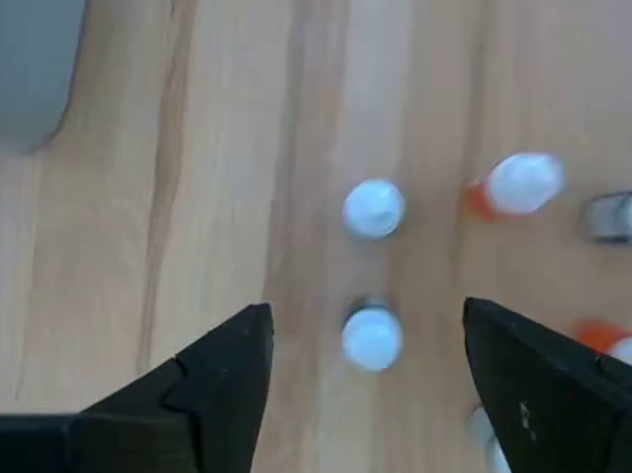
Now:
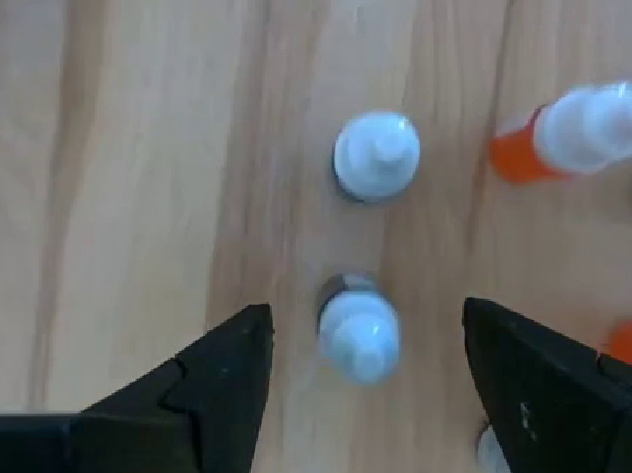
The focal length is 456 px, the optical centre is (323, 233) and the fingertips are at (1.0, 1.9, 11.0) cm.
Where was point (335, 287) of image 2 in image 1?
[357, 306]
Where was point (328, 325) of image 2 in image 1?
[346, 330]
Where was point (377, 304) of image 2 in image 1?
[385, 317]
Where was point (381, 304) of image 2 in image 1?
[389, 317]
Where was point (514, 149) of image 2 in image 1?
[477, 197]
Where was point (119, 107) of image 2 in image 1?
[195, 183]
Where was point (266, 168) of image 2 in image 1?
[300, 220]
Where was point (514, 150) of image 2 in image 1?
[477, 198]
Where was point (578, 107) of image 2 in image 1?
[509, 171]
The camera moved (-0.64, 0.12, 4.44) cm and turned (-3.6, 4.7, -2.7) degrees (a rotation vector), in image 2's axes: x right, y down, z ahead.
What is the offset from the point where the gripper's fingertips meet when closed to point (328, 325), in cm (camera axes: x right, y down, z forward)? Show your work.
Same point in image 1: (346, 330)
Lens distortion: small
Corrected for the turn = (346, 330) rotated by (3.6, -4.7, 2.7) degrees = (305, 300)
Shift in y = 300 - 325 = -25 px
Pixels from centre = 300 - 233 = 67 px
Depth = (focal length × move down - pixels from centre × move ahead) / shift = (456 × 0.12 - 67 × 4.44) / (-25) = (54.72 - 297.48) / (-25) = -242.76 / (-25) = 9.7 cm
Right of the camera = (x - centre x) × depth / focal length = (328 - 323) × 9.7 / 456 = 0.1 cm
Down from the camera = (y - centre y) × depth / focal length = (325 - 233) × 9.7 / 456 = 2.0 cm
Offset = (right, down, depth) - fingertips = (0.1, 2.0, 9.7) - (1.0, 1.9, 11.0) = (-0.9, 0.1, -1.3) cm
Between the fingers? yes
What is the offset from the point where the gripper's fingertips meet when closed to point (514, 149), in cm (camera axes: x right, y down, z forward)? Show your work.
Same point in image 1: (477, 197)
Lens distortion: small
Corrected for the turn = (477, 197) rotated by (3.6, -4.7, 2.7) degrees = (439, 176)
Shift in x = 439 - 514 = -75 px
Pixels from centre = 439 - 323 = 116 px
Depth = (focal length × move right - pixels from centre × move ahead) / shift = (456 × (-0.64) - 116 × 4.44) / (-75) = (-291.84 - 515.04) / (-75) = -806.88 / (-75) = 10.8 cm
Right of the camera = (x - centre x) × depth / focal length = (514 - 323) × 10.8 / 456 = 4.5 cm
Down from the camera = (y - centre y) × depth / focal length = (149 - 233) × 10.8 / 456 = -2.0 cm
Offset = (right, down, depth) - fingertips = (4.5, -2.0, 10.8) - (1.0, 1.9, 11.0) = (3.5, -3.9, -0.2) cm
Between the fingers? no
